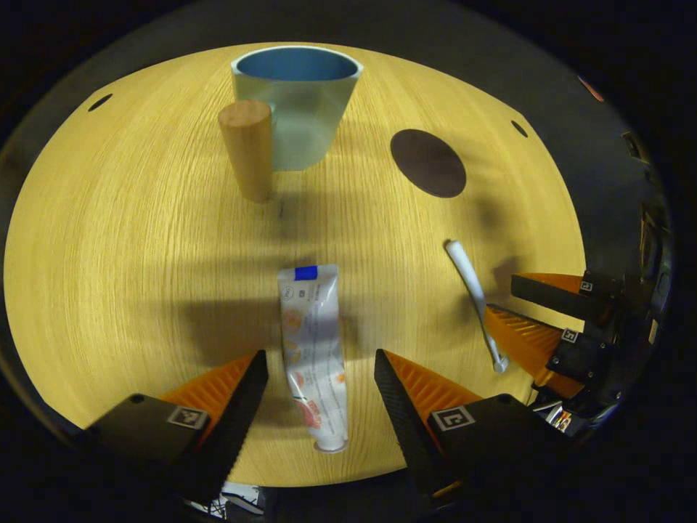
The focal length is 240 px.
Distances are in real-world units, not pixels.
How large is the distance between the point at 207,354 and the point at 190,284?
66 mm

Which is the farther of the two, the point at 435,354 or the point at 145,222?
the point at 435,354

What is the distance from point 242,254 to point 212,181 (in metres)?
0.078

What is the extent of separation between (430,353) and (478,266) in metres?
0.113

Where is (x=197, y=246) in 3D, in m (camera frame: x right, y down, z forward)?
(-0.115, -0.014, 0.152)

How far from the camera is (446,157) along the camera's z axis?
233 mm

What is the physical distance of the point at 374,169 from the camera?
0.202 m

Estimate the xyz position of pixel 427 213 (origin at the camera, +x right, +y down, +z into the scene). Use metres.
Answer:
(0.077, -0.053, 0.212)

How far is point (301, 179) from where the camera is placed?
7.17 inches

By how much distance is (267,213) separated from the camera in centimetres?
17.1

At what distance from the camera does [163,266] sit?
142 mm

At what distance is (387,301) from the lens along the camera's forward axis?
18.9 centimetres

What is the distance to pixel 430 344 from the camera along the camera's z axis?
197mm

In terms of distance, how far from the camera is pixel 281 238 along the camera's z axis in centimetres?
17.1

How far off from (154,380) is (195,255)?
141 mm

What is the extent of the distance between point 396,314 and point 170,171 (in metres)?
0.248

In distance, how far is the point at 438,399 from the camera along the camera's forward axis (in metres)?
0.088

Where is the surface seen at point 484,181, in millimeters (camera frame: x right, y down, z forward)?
(179, -116, 247)

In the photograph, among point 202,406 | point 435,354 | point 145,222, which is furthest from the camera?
point 435,354

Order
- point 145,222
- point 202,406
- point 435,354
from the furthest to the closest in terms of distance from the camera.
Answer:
point 435,354, point 145,222, point 202,406

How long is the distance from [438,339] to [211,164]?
27.7 centimetres

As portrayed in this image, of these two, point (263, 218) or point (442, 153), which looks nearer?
point (263, 218)
